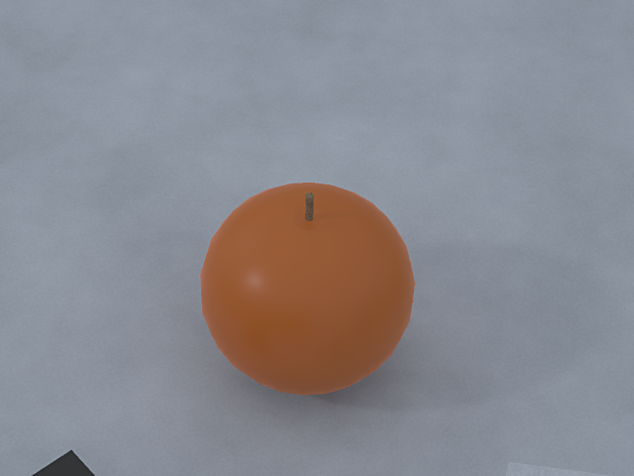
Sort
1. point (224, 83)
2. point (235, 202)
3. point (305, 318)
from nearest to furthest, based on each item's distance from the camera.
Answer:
point (305, 318), point (235, 202), point (224, 83)

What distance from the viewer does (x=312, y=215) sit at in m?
0.435

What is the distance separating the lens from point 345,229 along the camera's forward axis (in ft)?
1.431

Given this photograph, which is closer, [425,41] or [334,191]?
[334,191]

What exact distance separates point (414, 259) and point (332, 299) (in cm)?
9.5

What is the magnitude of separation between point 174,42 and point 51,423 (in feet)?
0.674

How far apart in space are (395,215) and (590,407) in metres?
0.110

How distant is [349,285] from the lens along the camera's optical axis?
42.9 centimetres

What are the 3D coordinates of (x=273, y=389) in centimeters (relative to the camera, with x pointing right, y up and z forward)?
(-1.4, -5.0, 45.6)

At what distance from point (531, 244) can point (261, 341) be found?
0.136 metres

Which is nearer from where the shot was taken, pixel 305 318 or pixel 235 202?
pixel 305 318

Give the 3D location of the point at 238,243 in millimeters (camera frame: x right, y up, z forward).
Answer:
(-25, -2, 438)

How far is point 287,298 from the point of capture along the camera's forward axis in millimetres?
427

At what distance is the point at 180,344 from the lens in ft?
1.592

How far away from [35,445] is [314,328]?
0.103 meters

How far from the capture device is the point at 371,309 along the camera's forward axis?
0.433 metres

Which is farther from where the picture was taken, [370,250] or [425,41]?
[425,41]

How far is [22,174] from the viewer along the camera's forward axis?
543 millimetres

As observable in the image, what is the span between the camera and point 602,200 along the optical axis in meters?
0.540

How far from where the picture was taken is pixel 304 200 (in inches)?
17.48

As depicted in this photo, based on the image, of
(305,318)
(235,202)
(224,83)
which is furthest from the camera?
(224,83)

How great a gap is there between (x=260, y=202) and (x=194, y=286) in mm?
68

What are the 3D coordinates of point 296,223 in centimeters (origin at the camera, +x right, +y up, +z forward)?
(-0.6, 0.5, 43.6)
